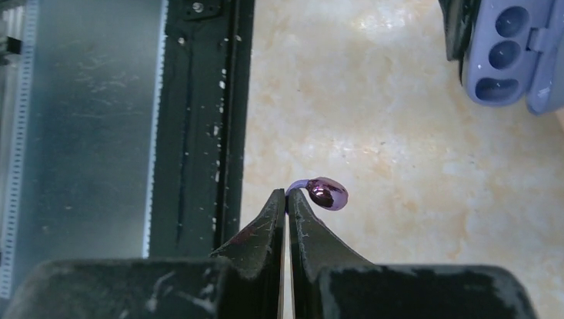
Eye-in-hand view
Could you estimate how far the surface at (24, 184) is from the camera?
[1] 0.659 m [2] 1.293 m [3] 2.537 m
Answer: 1
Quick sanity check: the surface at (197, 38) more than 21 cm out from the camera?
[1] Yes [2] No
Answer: 1
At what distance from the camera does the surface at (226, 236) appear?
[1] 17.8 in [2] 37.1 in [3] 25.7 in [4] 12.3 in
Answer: 1
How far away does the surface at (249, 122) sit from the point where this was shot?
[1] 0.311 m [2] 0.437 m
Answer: 2
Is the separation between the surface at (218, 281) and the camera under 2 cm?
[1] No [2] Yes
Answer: 1
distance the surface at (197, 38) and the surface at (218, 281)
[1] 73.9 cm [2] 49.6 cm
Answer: 2
